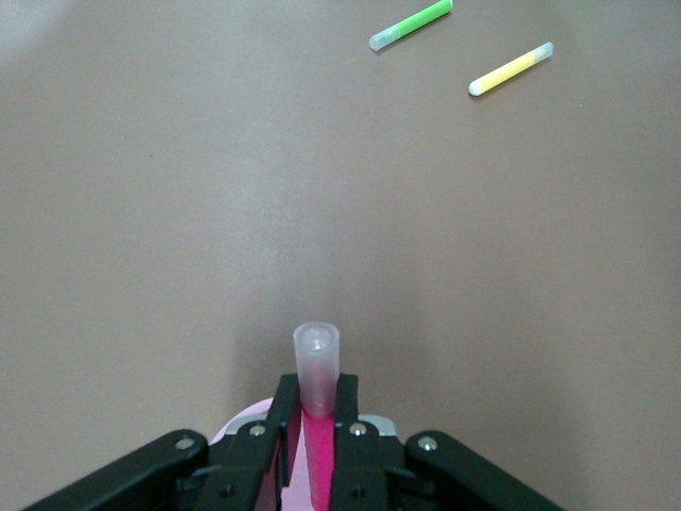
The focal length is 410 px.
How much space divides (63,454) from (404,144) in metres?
0.37

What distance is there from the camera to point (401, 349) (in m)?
0.31

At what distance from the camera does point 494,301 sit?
0.34m

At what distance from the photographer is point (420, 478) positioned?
10.5cm

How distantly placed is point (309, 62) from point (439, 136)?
165mm

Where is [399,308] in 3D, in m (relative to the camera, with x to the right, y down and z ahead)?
(0.045, 0.038, 0.328)

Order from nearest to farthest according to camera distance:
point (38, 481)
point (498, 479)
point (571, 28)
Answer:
point (498, 479)
point (38, 481)
point (571, 28)

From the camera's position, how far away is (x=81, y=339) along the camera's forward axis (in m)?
0.30

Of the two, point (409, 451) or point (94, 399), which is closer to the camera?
point (409, 451)

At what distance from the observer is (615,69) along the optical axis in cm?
48.1

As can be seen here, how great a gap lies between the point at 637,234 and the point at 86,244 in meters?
0.48

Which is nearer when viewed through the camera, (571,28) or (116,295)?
(116,295)

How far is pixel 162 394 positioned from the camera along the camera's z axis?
0.28 meters

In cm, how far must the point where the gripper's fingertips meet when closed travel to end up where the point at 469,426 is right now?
17.2

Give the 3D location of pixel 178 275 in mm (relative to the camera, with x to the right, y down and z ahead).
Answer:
(-131, 12, 325)

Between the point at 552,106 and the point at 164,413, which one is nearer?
the point at 164,413

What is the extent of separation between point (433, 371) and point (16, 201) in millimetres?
368

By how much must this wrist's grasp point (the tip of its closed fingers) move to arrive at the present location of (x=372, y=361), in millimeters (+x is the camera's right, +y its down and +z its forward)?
(32, 13, 143)

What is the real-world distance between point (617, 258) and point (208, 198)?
0.37 metres

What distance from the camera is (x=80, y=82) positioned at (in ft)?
1.33

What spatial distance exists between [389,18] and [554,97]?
212mm

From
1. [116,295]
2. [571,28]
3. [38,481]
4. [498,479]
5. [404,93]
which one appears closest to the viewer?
[498,479]

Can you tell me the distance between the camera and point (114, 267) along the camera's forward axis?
32.4 cm

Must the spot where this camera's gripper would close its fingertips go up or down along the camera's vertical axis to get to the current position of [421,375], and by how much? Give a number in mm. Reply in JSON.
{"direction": "down", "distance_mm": 23}

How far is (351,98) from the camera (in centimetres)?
42.6

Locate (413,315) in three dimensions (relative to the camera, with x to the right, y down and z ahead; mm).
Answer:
(55, 44, 326)

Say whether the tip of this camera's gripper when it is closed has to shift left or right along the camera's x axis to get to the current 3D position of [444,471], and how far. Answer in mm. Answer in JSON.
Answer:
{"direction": "right", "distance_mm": 35}
